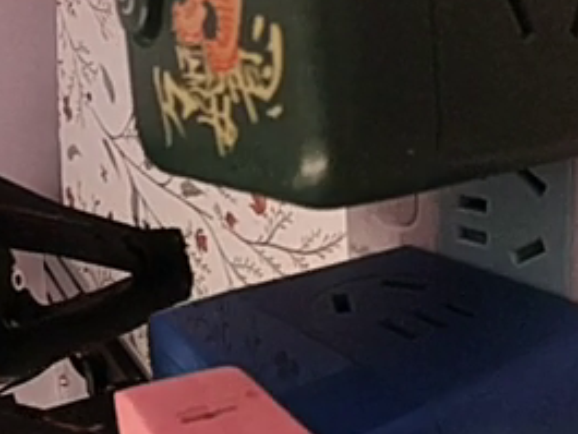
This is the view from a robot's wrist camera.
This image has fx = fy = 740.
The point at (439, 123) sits 3.4 inches from the camera.
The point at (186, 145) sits 4.1 inches from the camera.
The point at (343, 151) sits 3.2 inches from the camera.
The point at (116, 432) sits 4.9 inches from the camera.
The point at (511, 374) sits 3.9 inches from the camera.
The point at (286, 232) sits 10.0 inches from the camera.
